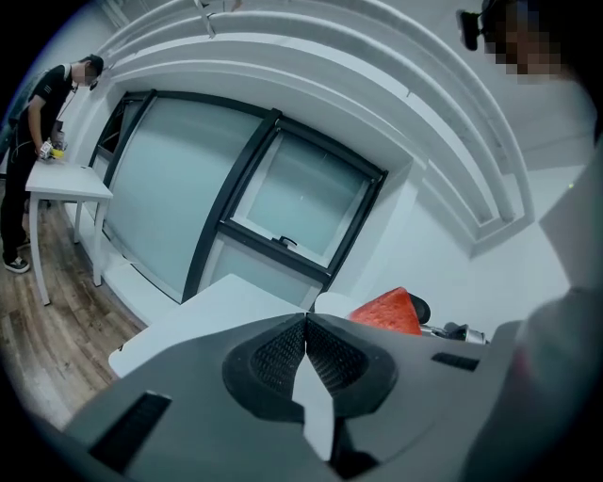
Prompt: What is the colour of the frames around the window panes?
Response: Dark grey or black

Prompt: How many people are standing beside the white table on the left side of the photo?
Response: One person

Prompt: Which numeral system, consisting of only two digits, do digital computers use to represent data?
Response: The binary system

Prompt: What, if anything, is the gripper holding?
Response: The gripper does not appear to be holding anything.

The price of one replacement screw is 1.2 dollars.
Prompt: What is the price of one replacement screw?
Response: The price of one replacement screw is 1.2 dollars.

Prompt: depth of the table seen at (212, 302)
I need it in centimetres. Reply in plain English.
Response: Looks like 41.1 cm.

Prompt: Relative to the camera, is the point at (345, 227) farther off than the spot seen at (388, 313)?
Response: yes

